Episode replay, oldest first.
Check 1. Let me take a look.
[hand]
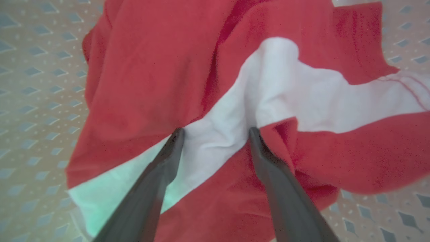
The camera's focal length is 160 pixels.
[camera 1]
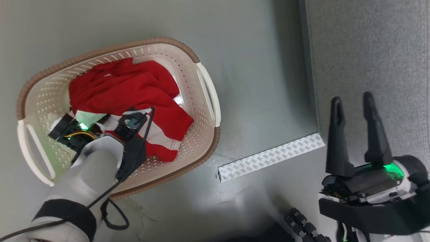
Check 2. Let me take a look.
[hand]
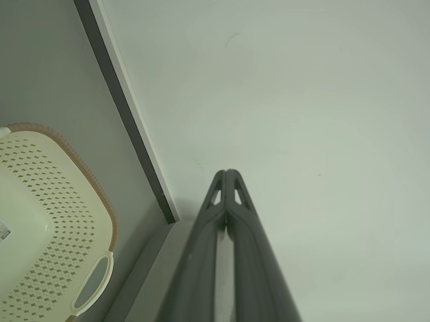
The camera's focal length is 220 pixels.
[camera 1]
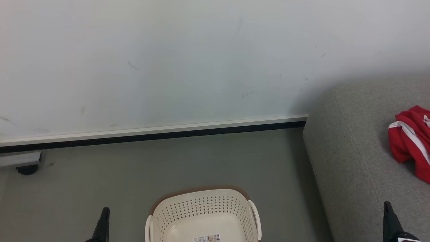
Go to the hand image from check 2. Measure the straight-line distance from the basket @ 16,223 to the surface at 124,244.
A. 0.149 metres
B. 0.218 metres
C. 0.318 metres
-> C
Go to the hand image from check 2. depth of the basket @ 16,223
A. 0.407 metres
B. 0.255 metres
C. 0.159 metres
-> A
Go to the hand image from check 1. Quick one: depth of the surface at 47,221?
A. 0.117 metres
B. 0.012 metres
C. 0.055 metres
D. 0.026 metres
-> A
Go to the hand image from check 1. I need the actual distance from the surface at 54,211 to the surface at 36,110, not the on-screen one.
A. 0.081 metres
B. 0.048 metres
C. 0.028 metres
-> A
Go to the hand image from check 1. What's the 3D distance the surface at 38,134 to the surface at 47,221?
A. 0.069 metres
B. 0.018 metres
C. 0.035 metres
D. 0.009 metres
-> A
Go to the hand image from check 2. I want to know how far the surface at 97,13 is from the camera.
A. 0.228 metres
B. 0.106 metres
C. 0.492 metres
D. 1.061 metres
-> C
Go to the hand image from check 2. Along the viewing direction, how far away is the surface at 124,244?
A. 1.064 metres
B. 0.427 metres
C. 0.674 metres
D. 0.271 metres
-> C
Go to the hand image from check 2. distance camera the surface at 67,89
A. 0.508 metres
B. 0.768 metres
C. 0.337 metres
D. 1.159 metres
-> A
